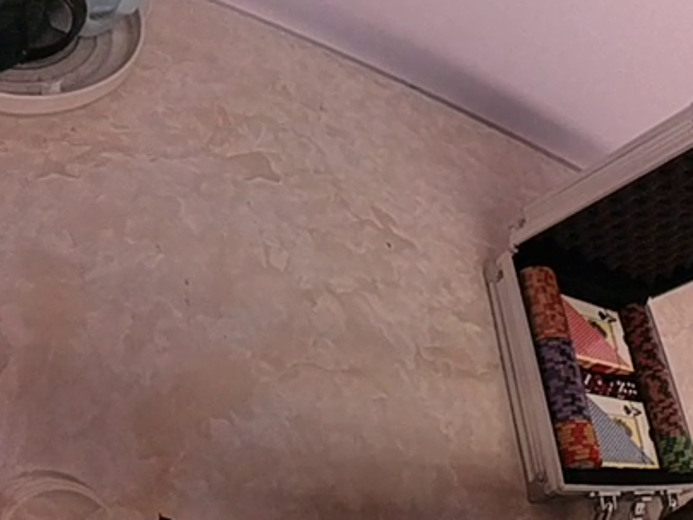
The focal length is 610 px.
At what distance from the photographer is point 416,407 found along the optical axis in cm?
39.3

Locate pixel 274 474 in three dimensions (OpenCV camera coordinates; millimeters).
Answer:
(-41, 117, 317)

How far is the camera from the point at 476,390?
0.43 m

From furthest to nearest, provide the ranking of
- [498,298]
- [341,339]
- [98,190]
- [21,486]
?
[498,298] → [341,339] → [98,190] → [21,486]

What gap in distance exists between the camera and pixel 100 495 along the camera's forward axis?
0.863 feet

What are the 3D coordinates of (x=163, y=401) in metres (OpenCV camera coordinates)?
(-0.099, 0.075, 0.309)

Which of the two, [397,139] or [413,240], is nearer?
[413,240]

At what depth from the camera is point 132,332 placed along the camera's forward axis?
321 millimetres

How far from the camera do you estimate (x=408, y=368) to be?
1.344 feet

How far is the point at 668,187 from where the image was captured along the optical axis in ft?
1.38

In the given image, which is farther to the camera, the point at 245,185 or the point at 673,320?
the point at 673,320

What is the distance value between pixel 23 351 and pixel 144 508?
0.329 ft

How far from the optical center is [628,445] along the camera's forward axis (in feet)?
1.45

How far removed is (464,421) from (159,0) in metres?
0.43

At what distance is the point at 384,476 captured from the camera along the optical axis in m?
0.35

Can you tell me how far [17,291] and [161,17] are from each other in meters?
0.29

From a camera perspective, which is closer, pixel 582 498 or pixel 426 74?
pixel 582 498

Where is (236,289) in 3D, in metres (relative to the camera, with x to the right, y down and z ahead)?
(-0.068, 0.018, 0.374)

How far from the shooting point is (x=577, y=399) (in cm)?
41.3

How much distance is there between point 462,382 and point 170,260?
0.22 meters

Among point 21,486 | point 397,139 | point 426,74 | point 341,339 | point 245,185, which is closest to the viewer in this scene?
point 21,486

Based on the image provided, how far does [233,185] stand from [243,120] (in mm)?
71

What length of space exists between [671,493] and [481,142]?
405mm
